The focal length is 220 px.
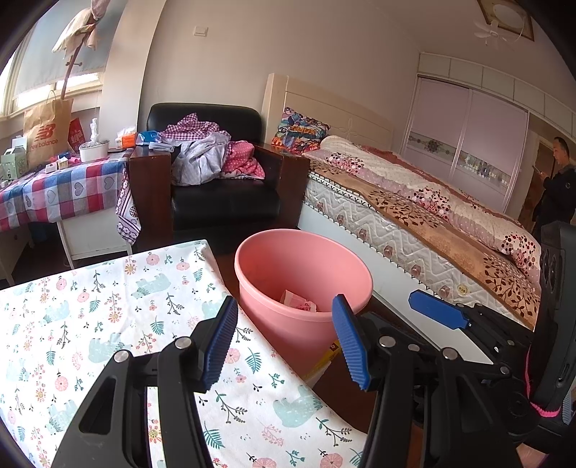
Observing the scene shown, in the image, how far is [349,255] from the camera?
15.93 inches

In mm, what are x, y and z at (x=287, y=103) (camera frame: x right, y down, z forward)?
(7, -1076, 1451)

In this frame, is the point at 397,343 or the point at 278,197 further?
the point at 278,197

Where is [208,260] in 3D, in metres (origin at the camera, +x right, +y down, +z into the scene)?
(-0.130, 0.027, 0.352)

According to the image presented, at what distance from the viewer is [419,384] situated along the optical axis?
62mm

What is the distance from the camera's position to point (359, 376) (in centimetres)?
6.9

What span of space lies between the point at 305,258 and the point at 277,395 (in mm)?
290

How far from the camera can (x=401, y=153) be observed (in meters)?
2.667

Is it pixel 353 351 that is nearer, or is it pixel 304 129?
pixel 353 351

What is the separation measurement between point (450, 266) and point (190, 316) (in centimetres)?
83.5

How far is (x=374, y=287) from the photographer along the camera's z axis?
978mm

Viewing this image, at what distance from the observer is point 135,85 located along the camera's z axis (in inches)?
33.46

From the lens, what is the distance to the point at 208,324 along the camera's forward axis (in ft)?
0.290

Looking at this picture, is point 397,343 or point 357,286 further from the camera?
point 357,286

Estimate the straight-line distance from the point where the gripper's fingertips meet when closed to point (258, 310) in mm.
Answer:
169

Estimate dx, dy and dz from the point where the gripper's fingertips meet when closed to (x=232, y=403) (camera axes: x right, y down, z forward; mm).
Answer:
(-55, 126, 47)

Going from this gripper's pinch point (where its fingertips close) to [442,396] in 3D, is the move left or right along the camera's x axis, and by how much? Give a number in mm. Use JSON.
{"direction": "right", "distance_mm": 51}

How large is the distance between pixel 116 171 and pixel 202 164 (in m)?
0.412

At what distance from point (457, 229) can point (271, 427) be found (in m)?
1.075

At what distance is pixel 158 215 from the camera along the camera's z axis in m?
0.826

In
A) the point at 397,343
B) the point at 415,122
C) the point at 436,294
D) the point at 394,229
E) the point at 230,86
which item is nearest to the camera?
the point at 397,343

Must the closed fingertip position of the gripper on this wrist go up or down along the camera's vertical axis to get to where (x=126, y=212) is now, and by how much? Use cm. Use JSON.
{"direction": "up", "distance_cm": 16.6}

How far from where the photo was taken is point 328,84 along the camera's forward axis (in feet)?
5.286

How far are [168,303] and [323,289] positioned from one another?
30.1cm

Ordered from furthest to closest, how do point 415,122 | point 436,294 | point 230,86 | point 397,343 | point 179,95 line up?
point 415,122 → point 230,86 → point 179,95 → point 436,294 → point 397,343

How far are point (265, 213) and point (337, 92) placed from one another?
152.5 centimetres

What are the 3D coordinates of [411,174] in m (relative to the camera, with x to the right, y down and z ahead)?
(0.721, -0.405, 1.095)
